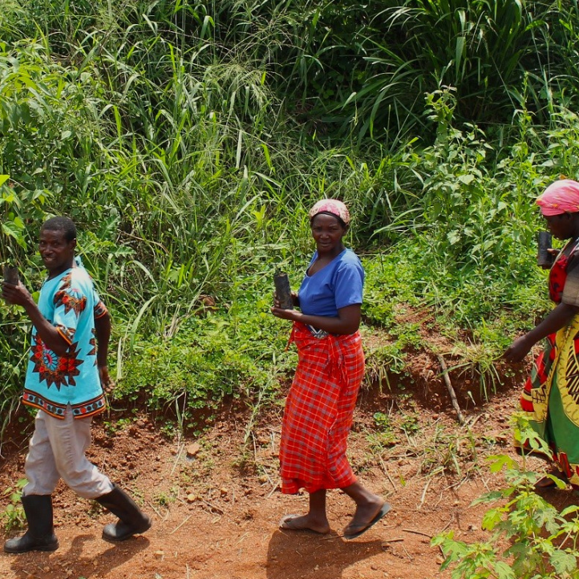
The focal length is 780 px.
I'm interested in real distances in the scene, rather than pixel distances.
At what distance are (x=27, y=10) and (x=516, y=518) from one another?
548 centimetres

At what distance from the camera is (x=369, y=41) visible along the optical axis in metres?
6.51

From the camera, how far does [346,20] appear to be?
653cm

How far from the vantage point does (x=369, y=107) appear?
6.33 m

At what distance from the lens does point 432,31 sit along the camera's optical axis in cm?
621

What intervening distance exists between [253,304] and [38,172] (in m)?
1.50

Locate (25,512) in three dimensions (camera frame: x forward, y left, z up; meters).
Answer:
(3.55, 1.20, -1.01)

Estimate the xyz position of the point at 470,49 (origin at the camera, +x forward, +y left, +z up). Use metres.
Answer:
(6.12, -1.41, 1.87)

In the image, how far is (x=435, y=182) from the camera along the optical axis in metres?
5.23

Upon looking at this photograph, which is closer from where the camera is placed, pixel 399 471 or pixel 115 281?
pixel 399 471

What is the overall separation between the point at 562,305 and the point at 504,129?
314 cm

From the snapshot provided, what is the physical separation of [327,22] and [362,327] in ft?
10.0

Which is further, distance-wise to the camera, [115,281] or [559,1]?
[559,1]

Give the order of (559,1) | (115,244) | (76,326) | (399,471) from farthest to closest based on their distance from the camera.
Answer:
(559,1) > (115,244) > (399,471) > (76,326)

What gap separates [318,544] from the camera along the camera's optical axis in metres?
3.52

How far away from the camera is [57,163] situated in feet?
15.8

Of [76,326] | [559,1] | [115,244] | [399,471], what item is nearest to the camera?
[76,326]

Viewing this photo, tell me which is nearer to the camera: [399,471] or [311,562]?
[311,562]

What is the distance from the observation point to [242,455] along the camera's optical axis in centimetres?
414

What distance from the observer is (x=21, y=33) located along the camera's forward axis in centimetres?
608

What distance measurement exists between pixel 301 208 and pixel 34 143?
1.83 meters

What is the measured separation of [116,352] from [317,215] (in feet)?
5.91

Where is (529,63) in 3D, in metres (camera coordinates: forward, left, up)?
(6.54, -2.00, 1.88)
